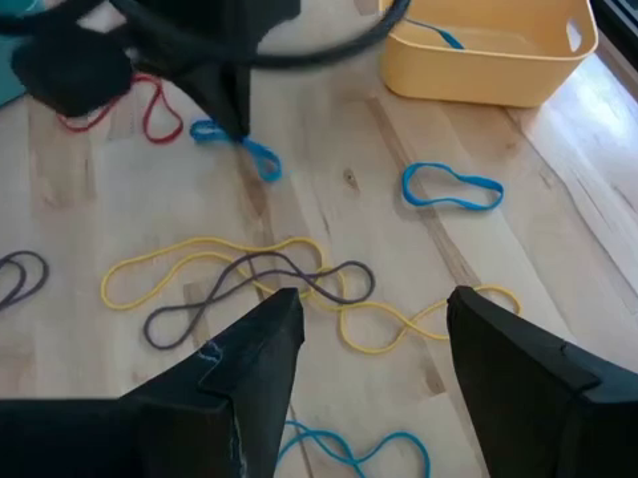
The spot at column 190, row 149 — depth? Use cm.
32.2 cm.

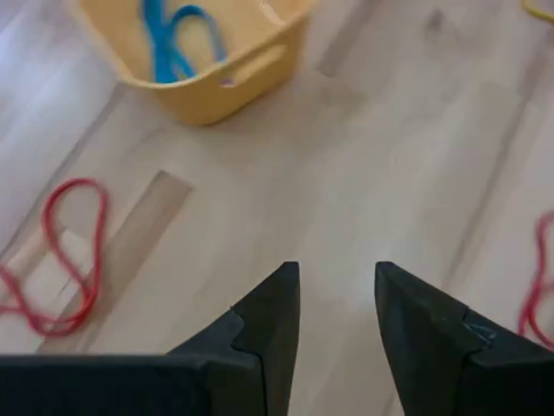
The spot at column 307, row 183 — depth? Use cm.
20.5 cm.

